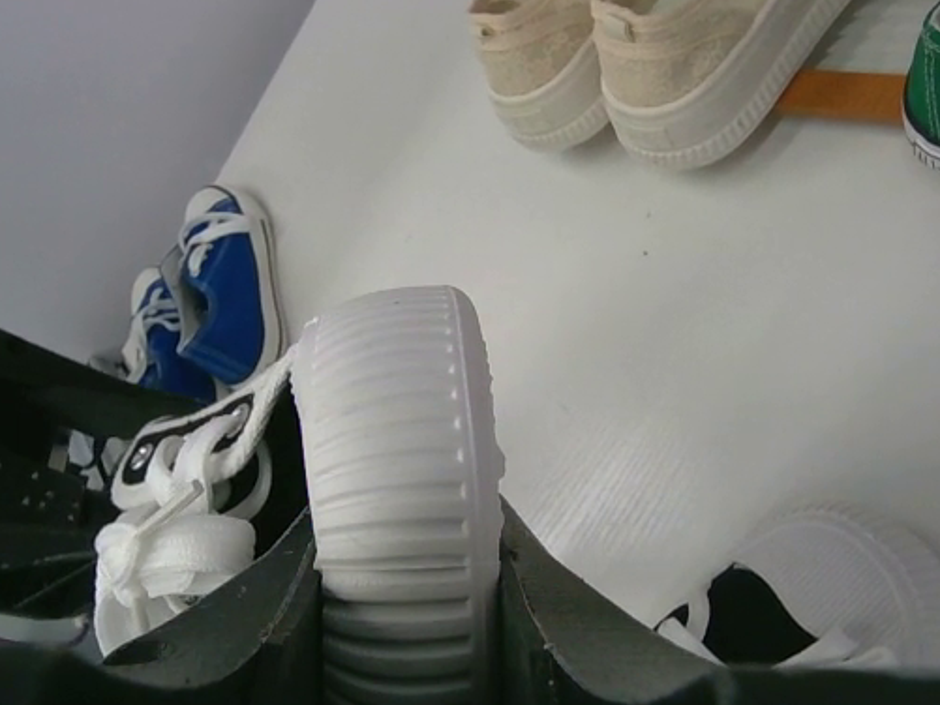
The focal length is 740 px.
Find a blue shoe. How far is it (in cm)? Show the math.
Position in the image: (231, 329)
Edges: (181, 285), (272, 285)
Size in the image = 272 − 181 = 91 px
Real size ≈ 8.0 cm
Distance from the camera = focal length × real size ÷ size in the image = 740 × 8.0 ÷ 91 = 65.1 cm
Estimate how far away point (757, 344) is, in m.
0.357
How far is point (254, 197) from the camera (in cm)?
73.5
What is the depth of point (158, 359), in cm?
62.7
